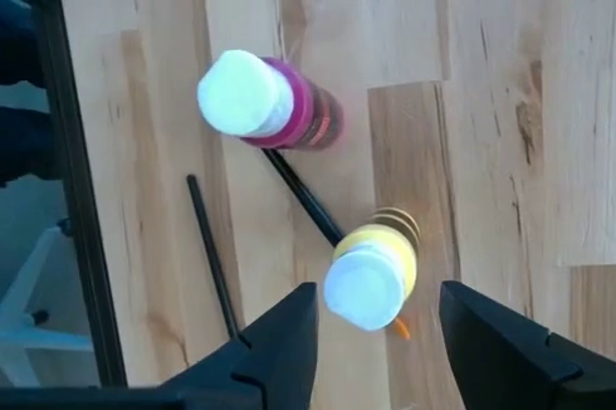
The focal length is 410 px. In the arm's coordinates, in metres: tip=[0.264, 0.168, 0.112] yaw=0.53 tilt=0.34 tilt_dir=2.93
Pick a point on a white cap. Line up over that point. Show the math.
White cap: pixel (365, 273)
Where the gripper would land: (399, 272)
Gap right in the image: about -0.011 m
Gap up in the image: about -0.001 m
Image right, in the arm's axes = (cos(yaw), sin(yaw)) = (cos(0.53), sin(0.53)) = (0.863, 0.506)
Image up, in the arm's axes = (-sin(yaw), cos(yaw)) = (-0.506, 0.863)
Move = gap right * image right + gap up * image up = -0.011 * (0.863, 0.506) + (-0.001) * (-0.506, 0.863) = (-0.009, -0.006) m
New position = tip + move = (0.264, 0.168) + (-0.009, -0.006) = (0.255, 0.162) m
Length of the move = sqrt((-0.009)^2 + (-0.006)^2) = 0.011 m
Already lined up (within 0.02 m)? 0.011 < 0.02, so yes
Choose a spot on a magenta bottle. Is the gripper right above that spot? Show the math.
Magenta bottle: pixel (267, 103)
Where the gripper would land: (399, 272)
Gap right in the image: about -0.043 m
Gap up in the image: about 0.054 m
Image right, in the arm's axes = (cos(yaw), sin(yaw)) = (cos(0.53), sin(0.53)) = (0.863, 0.506)
Image up, in the arm's axes = (-sin(yaw), cos(yaw)) = (-0.506, 0.863)
Move = gap right * image right + gap up * image up = -0.043 * (0.863, 0.506) + 0.054 * (-0.506, 0.863) = (-0.064, 0.025) m
New position = tip + move = (0.264, 0.168) + (-0.064, 0.025) = (0.200, 0.193) m
Length of the move = sqrt((-0.064)^2 + 0.025^2) = 0.069 m
Lined up (within 0.02 m)? 0.069 >= 0.02, so no
